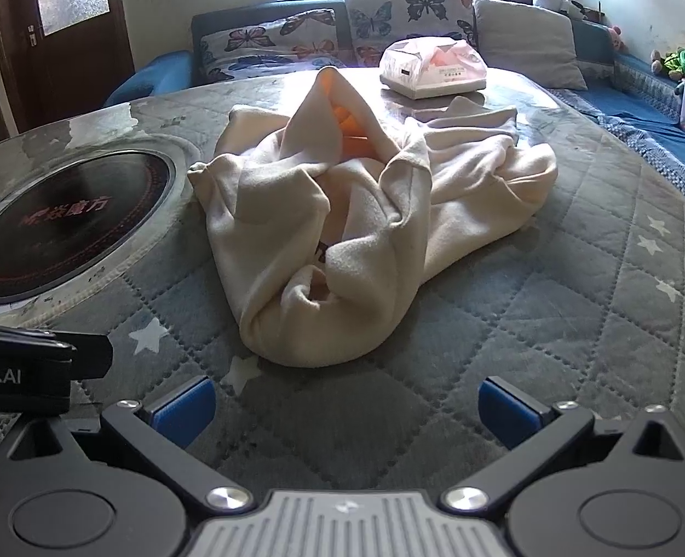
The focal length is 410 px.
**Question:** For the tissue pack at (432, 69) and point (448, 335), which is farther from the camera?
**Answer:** tissue pack at (432, 69)

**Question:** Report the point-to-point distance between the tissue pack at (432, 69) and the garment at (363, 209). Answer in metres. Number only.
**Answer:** 0.333

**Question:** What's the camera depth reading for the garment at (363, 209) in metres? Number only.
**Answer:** 0.208

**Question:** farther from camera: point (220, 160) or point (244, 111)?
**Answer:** point (244, 111)

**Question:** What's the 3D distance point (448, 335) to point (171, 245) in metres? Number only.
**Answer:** 0.186

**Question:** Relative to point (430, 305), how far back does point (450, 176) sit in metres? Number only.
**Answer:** 0.049

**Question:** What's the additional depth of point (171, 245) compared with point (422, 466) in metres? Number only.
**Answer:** 0.113

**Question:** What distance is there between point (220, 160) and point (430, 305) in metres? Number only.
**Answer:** 0.174

